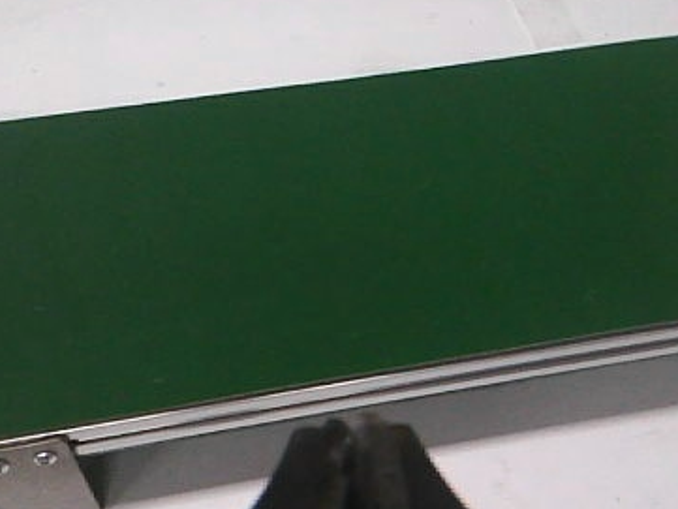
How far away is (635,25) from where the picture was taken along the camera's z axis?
541 mm

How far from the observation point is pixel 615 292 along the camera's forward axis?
0.348m

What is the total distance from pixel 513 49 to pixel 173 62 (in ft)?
0.630

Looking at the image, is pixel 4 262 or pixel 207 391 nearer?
pixel 207 391

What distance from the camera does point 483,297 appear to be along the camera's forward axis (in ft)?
1.135

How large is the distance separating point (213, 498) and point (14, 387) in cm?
9.6

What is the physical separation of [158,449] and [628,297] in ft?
0.654

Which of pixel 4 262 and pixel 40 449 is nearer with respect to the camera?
pixel 40 449

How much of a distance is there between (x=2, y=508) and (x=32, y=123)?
0.159 meters

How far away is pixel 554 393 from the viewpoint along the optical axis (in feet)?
1.318

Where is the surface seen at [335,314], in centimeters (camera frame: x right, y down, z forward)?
(-0.1, 2.2, 34.1)

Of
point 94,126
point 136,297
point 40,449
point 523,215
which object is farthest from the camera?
point 94,126

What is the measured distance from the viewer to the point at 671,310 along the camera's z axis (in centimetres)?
34.3

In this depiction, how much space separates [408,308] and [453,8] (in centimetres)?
26.7

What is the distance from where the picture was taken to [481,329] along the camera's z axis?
33.8 centimetres

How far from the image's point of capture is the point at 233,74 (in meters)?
0.513

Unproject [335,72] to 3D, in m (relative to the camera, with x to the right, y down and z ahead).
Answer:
(-0.002, -0.101, 0.516)

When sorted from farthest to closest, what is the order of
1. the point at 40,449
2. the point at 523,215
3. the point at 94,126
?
the point at 94,126 > the point at 523,215 > the point at 40,449

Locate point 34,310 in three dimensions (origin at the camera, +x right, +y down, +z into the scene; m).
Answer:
(-0.112, 0.021, 0.341)

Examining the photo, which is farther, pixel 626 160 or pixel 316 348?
pixel 626 160

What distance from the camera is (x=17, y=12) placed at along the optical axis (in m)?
0.538

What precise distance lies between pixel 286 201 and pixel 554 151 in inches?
4.57

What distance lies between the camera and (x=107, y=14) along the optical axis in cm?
53.9
